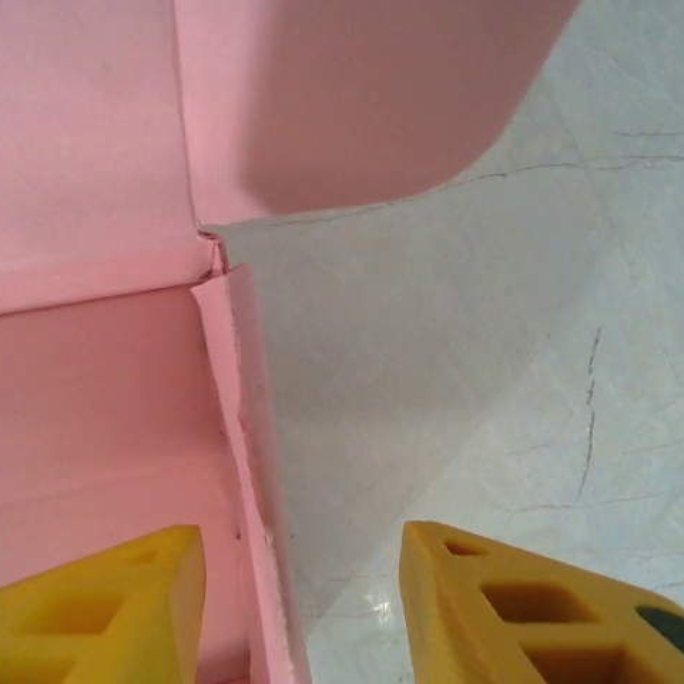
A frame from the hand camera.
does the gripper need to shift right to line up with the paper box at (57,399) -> no
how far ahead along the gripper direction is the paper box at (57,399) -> The paper box at (57,399) is 4.1cm ahead.
